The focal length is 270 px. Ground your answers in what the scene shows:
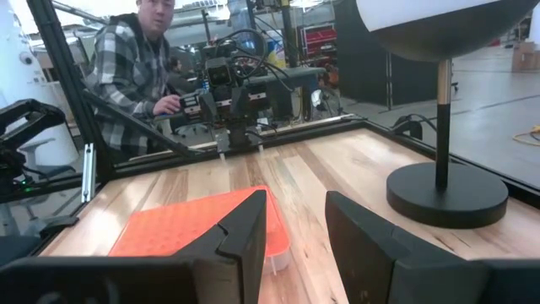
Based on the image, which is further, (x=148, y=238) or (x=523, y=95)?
(x=523, y=95)

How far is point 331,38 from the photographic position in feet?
13.51

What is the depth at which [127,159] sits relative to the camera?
33.53 inches

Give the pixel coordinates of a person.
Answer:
(126,76)

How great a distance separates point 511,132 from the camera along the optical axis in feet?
8.12

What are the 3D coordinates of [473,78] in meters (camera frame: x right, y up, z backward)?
(2.884, 1.060, -3.859)

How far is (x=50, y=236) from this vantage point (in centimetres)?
50.2

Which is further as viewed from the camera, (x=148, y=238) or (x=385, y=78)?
(x=385, y=78)

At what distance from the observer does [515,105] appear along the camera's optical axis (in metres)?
3.08

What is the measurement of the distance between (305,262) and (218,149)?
50.7 centimetres

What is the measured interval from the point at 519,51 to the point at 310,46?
2762 millimetres

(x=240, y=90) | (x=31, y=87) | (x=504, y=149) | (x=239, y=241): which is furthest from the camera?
(x=31, y=87)

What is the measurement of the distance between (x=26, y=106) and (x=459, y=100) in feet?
13.33

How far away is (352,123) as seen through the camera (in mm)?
823

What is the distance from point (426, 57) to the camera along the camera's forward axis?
33.1cm

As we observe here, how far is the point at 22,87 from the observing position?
3229mm

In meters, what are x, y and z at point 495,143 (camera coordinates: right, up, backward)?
(1.917, 0.089, -2.313)

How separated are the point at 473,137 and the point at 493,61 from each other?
9.736ft
